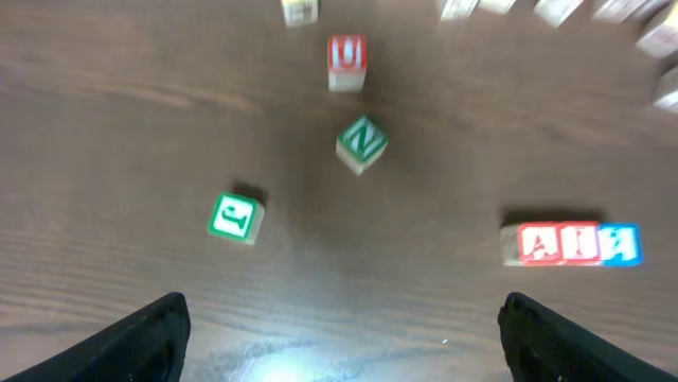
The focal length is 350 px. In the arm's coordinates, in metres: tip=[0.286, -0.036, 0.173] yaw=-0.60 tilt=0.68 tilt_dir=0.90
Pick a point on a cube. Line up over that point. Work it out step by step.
Cube: at (361, 141)
Spot straight below the gripper: (327, 283)
Gap right in the picture ≈ 0.024 m
Gap up in the picture ≈ 0.107 m
Picture right, in the arm's axes = (cos(yaw), sin(yaw)) = (cos(-0.60), sin(-0.60)) = (0.825, -0.565)
Picture up, in the arm's axes = (-sin(yaw), cos(yaw)) = (0.565, 0.825)
Move = gap right · picture right + gap up · picture up = 0.024 · (0.825, -0.565) + 0.107 · (0.565, 0.825) = (0.080, 0.075) m
Goal = tip + move = (0.286, -0.036) + (0.080, 0.075) = (0.366, 0.039) m
Length of the move = √(0.080² + 0.075²) = 0.110 m
Lined up already (within 0.02 m)? 0.110 ≥ 0.02, so no
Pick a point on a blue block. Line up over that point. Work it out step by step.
Blue block: at (618, 235)
Spot straight below the gripper: (327, 283)
Gap right in the picture ≈ 0.218 m
Gap up in the picture ≈ 0.039 m
Picture right, in the arm's axes = (cos(yaw), sin(yaw)) = (cos(-0.60), sin(-0.60)) = (0.825, -0.565)
Picture up, in the arm's axes = (-sin(yaw), cos(yaw)) = (0.565, 0.825)
Move = gap right · picture right + gap up · picture up = 0.218 · (0.825, -0.565) + 0.039 · (0.565, 0.825) = (0.202, -0.091) m
Goal = tip + move = (0.286, -0.036) + (0.202, -0.091) = (0.488, -0.127) m
Length of the move = √(0.202² + (-0.091)²) = 0.222 m
Lined up already (within 0.02 m)? 0.222 ≥ 0.02, so no
